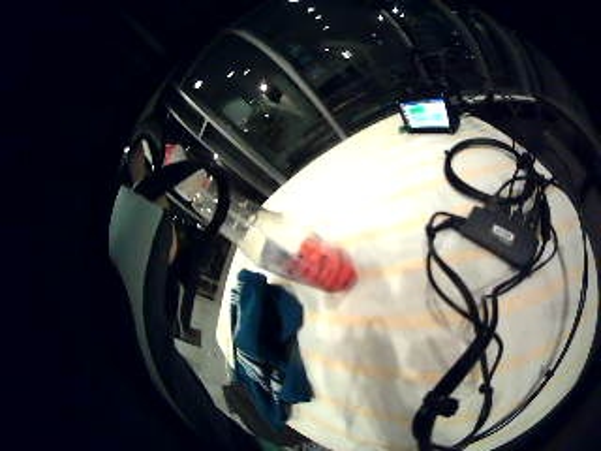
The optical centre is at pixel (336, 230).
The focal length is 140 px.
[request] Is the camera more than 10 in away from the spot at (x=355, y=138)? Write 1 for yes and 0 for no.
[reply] 1
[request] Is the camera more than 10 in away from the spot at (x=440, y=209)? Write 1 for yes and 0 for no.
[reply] 0
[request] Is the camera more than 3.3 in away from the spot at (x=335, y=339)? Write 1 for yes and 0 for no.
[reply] 1
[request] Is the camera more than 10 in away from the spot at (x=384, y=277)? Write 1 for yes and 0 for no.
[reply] 0
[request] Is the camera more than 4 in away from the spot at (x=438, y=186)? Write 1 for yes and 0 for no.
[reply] 1
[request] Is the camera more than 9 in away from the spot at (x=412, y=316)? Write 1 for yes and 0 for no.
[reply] 0
